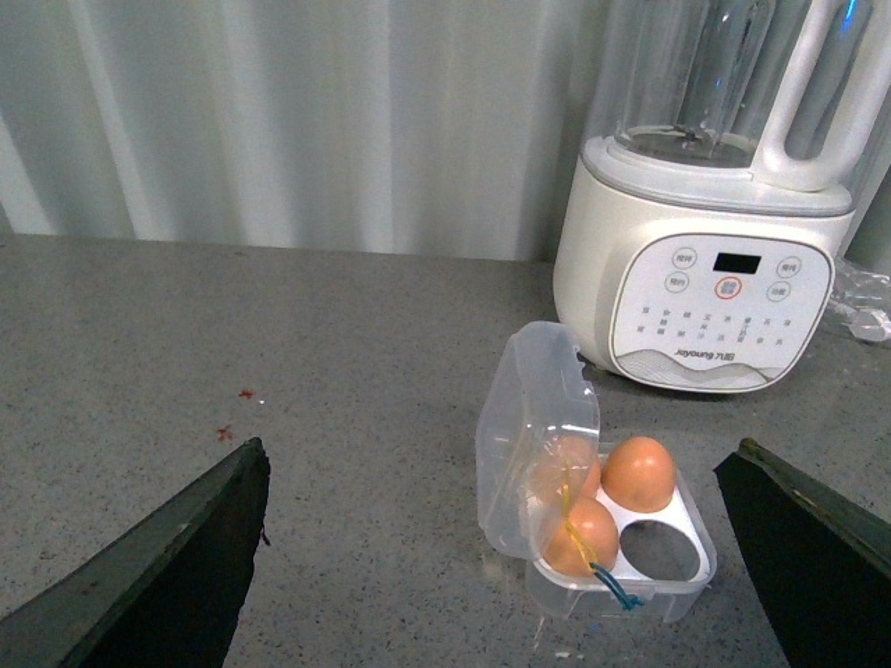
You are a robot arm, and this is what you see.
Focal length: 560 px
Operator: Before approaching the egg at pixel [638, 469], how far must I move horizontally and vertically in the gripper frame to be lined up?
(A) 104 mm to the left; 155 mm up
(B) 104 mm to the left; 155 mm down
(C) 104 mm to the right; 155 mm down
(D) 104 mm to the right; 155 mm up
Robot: (C) 104 mm to the right; 155 mm down
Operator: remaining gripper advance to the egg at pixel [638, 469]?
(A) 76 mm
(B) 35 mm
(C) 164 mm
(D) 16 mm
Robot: (C) 164 mm
